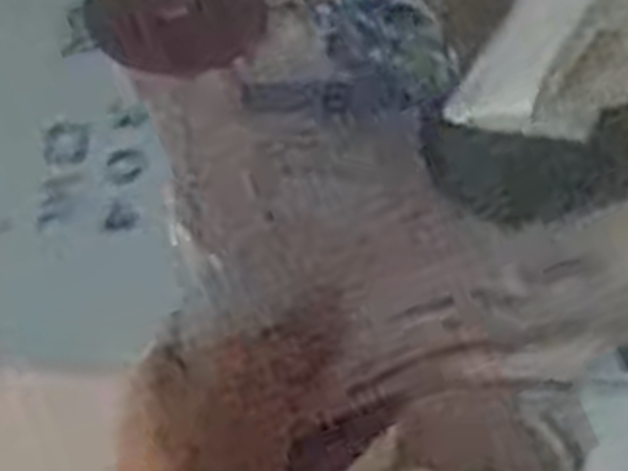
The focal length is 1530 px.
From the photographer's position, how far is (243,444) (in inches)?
19.55

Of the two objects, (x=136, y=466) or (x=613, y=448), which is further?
(x=613, y=448)

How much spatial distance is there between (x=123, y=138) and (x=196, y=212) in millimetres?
95

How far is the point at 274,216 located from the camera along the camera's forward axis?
579 millimetres

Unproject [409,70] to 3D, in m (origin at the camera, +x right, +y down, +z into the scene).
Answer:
(0.038, -0.065, 0.603)

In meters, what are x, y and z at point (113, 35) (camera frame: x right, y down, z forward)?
(-0.080, -0.080, 0.625)

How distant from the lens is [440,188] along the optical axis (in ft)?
1.92

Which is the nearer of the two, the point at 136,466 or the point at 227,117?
the point at 136,466

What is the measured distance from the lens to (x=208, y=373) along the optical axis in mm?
499

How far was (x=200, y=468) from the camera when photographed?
48.8 cm

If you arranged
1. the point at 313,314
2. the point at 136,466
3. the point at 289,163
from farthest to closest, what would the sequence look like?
the point at 289,163, the point at 313,314, the point at 136,466

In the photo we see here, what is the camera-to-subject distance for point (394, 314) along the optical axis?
1.751 ft

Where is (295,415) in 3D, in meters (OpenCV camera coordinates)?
(-0.006, 0.059, 0.506)

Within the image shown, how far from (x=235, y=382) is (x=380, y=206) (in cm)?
10.9

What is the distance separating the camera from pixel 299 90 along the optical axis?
0.61 meters

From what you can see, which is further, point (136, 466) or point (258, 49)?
point (258, 49)

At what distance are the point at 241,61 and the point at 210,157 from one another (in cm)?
4.8

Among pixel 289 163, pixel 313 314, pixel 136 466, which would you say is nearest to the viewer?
pixel 136 466

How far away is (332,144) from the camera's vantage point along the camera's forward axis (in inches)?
23.69

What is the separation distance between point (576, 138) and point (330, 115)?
0.10m

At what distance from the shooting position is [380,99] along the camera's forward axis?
0.61 m

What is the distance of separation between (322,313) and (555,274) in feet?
0.27

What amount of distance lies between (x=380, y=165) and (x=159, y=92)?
3.60 inches
